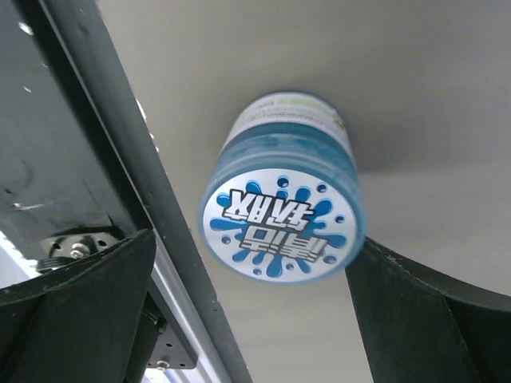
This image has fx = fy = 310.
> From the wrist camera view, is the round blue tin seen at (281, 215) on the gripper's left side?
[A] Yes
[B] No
[B]
